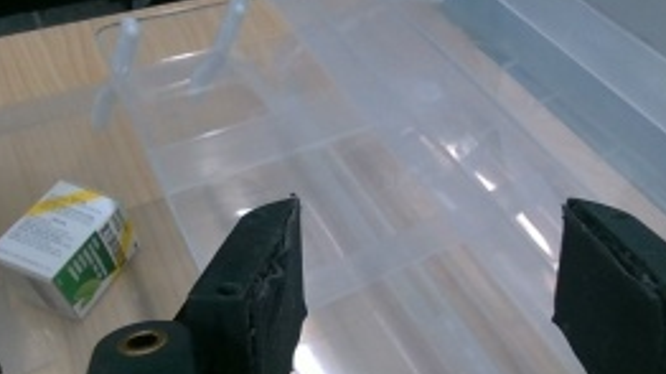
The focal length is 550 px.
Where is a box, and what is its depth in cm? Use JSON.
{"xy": [69, 245], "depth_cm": 31.1}
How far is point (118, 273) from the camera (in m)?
0.351
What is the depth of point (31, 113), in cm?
32.3
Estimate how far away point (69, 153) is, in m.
0.414
